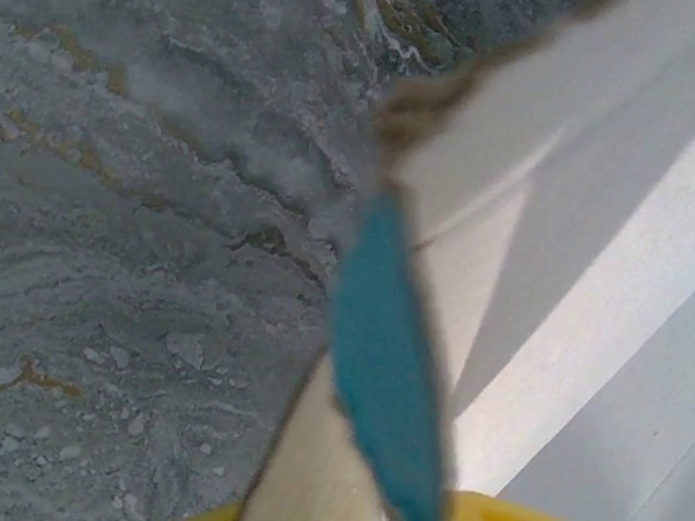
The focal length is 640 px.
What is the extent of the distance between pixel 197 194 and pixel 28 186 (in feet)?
0.122

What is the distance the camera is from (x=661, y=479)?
0.799 ft

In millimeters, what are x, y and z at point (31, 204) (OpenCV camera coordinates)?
(-69, -12, 140)

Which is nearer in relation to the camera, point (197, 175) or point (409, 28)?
point (197, 175)

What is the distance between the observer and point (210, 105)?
0.518 feet

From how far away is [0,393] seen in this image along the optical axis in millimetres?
137

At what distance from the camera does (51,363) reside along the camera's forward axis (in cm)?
14.2

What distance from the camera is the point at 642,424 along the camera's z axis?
0.237 metres

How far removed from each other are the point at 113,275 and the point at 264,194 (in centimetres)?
4.2

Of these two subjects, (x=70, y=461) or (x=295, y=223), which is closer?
(x=70, y=461)

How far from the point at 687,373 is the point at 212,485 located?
0.629 feet

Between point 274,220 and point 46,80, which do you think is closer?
point 46,80

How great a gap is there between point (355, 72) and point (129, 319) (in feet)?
0.291

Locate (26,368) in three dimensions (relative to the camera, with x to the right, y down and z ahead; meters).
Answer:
(-0.071, 0.024, 0.139)

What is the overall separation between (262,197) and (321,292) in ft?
0.098

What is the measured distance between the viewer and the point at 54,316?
0.465 feet

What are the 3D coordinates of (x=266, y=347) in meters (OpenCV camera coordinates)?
(-0.021, 0.023, 0.166)

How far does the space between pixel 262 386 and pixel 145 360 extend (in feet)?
0.101

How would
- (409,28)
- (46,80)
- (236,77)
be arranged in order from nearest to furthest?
1. (46,80)
2. (236,77)
3. (409,28)

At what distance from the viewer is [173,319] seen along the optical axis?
154mm

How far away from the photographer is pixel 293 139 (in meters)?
0.168

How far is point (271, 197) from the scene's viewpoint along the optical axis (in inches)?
6.52

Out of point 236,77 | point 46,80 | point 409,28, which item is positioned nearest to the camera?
point 46,80
